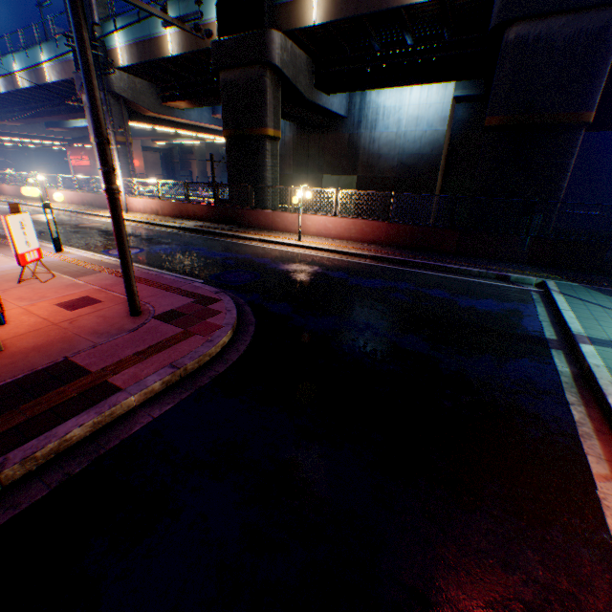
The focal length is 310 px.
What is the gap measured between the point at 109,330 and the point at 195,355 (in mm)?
1989

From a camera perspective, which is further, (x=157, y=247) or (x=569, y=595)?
(x=157, y=247)

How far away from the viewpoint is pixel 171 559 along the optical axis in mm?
2508

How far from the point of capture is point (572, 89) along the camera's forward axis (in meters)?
10.4

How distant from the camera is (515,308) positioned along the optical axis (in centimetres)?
789

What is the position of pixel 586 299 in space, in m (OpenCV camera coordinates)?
(7.39, -0.16, 8.05)

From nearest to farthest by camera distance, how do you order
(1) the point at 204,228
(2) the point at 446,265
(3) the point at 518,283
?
(3) the point at 518,283 → (2) the point at 446,265 → (1) the point at 204,228

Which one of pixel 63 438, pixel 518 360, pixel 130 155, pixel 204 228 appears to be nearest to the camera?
pixel 63 438

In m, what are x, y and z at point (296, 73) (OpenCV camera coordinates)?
(-0.50, -12.81, 16.83)

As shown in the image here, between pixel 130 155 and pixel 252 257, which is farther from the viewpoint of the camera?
pixel 130 155

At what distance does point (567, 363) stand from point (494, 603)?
15.4ft

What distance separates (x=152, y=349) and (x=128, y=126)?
2574 centimetres

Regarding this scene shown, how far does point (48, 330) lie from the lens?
5.57 meters

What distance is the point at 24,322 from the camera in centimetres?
582

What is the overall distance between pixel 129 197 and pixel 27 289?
17.4 meters

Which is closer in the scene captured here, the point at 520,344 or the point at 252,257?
the point at 520,344

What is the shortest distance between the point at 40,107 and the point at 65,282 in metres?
39.5

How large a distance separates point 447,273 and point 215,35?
59.5ft

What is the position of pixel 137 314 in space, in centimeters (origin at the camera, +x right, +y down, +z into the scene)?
(-342, 16, 620)

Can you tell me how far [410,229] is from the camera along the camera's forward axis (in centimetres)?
1293

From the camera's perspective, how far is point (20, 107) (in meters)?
34.5

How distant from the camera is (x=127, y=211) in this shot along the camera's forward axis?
21.1 m

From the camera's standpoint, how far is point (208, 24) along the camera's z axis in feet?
55.6
